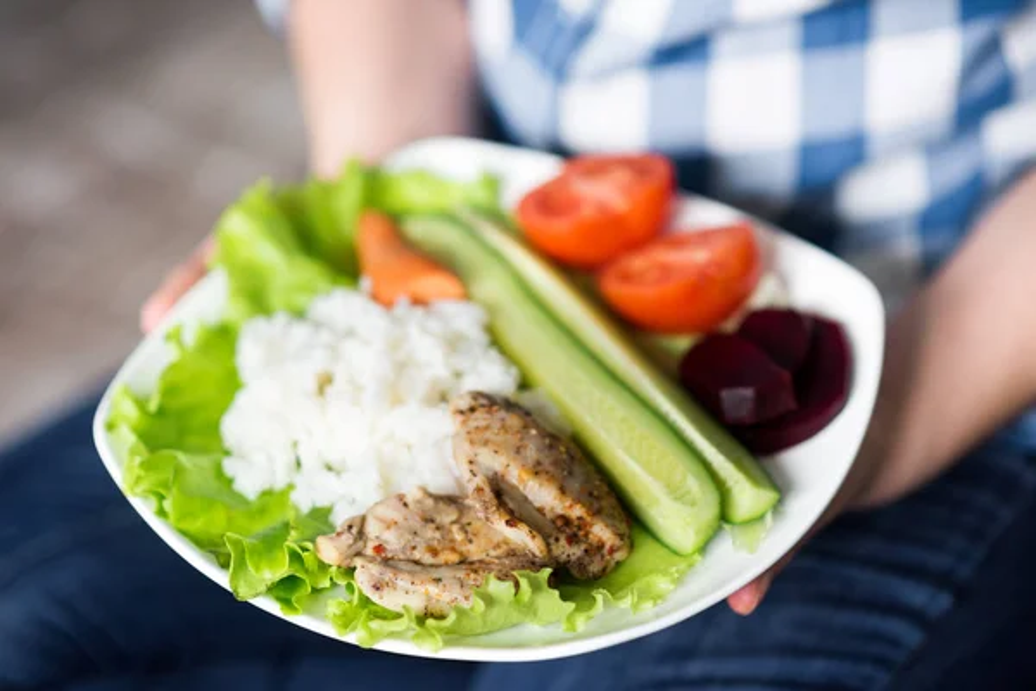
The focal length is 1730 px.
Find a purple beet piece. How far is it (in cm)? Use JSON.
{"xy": [810, 393], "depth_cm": 57.0}
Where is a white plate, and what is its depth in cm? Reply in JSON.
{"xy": [722, 560], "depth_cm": 52.9}
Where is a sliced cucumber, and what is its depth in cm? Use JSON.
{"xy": [582, 393], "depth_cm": 57.6}
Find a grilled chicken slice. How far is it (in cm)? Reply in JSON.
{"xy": [422, 534], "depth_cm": 51.6}
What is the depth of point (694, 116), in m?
0.65
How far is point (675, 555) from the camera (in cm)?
53.4
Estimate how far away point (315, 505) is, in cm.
54.9
